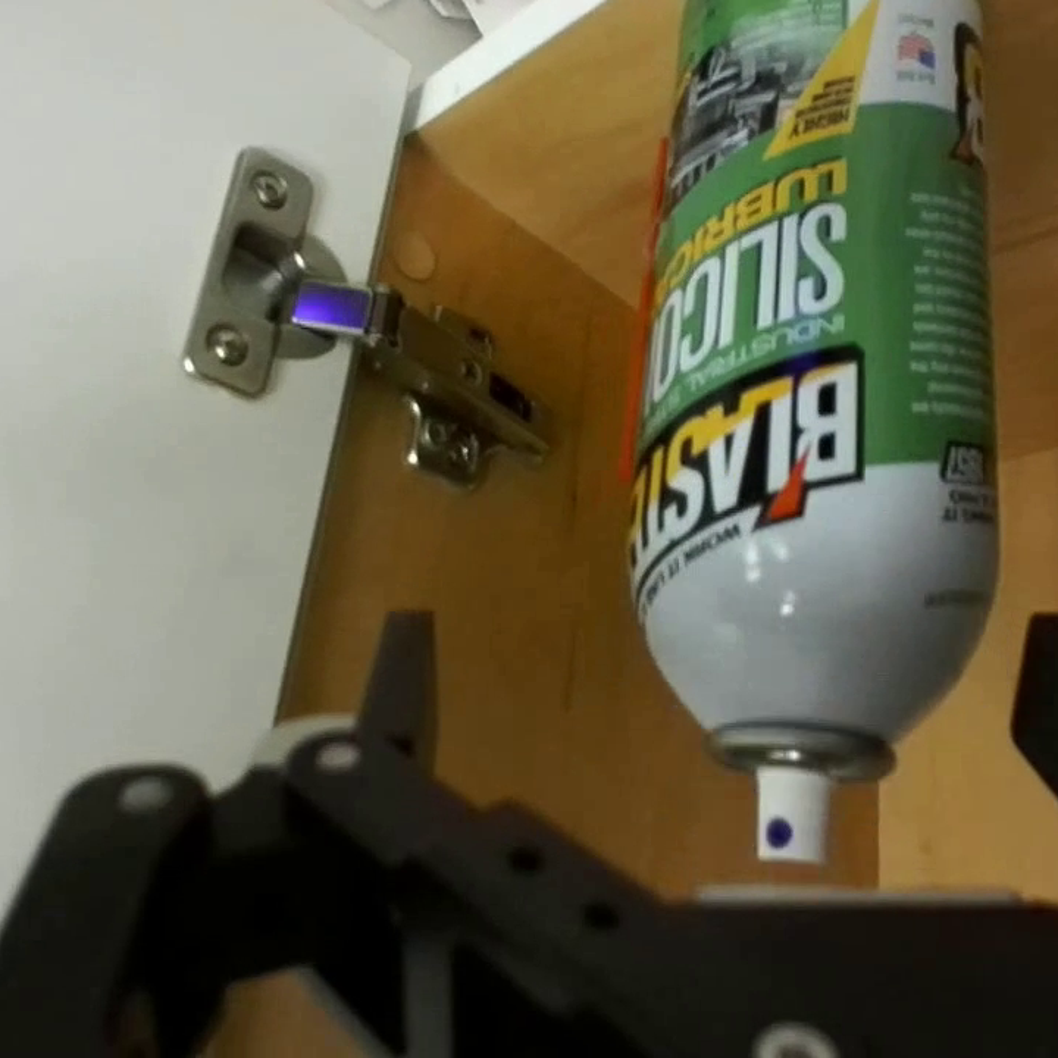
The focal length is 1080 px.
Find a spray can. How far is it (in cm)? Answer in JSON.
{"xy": [816, 398], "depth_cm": 18.0}
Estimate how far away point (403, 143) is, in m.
0.310
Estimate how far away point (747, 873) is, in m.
0.358
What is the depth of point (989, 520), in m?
0.179
